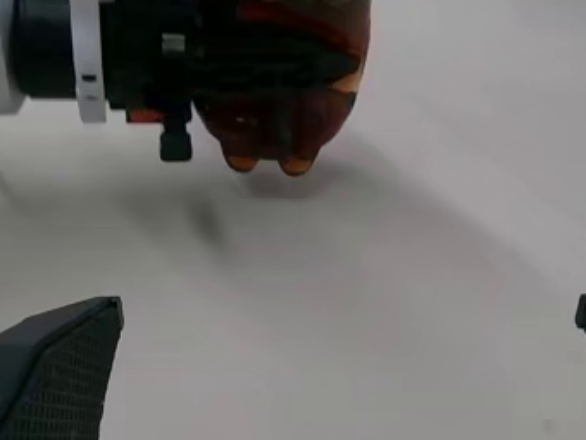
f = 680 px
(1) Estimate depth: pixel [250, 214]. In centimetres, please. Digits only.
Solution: 32.7
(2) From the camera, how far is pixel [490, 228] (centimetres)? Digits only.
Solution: 32.5
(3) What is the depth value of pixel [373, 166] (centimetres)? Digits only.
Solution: 35.8
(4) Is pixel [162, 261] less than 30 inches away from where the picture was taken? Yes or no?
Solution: yes
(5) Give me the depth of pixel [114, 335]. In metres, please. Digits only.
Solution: 0.100
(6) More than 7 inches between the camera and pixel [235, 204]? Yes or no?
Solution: yes
